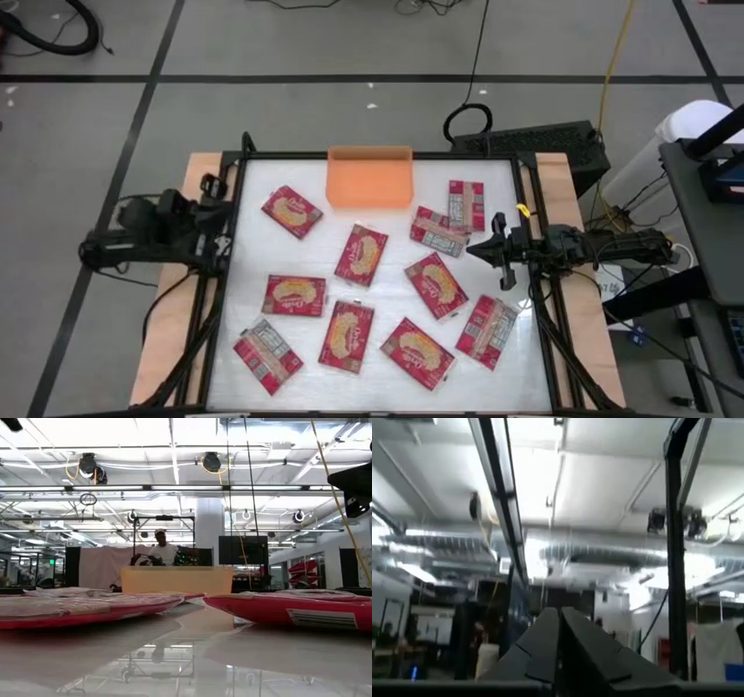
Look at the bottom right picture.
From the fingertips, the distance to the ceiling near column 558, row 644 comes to 1.3 in.
